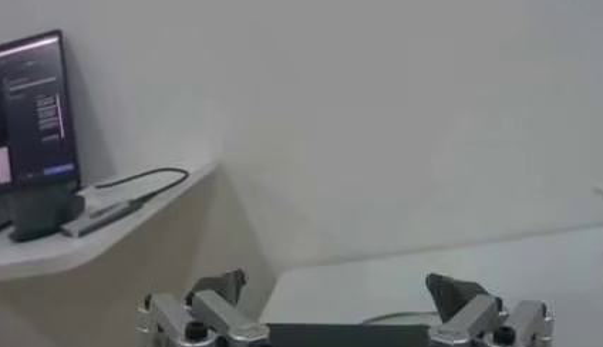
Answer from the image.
[request] Let me know whether point (239,9) is farther from the camera than 30 cm.
A) No
B) Yes
[reply] B
[request] How far is point (104,344) to point (68,37)?
A) 56.4 cm
B) 92.2 cm
[reply] A
[request] Guess how far point (68,37) is from the lens.
A) 40.4 cm
B) 21.3 cm
C) 76.6 cm
[reply] C
[request] When you look at this photo, can you tell me which of the two, point (499,223) or point (104,344), is positioned farther away from the camera that took it?
A) point (104,344)
B) point (499,223)
[reply] A
[request] Next, the distance between point (531,211) and point (233,151).
A) 45.9 cm
B) 78.2 cm
[reply] A
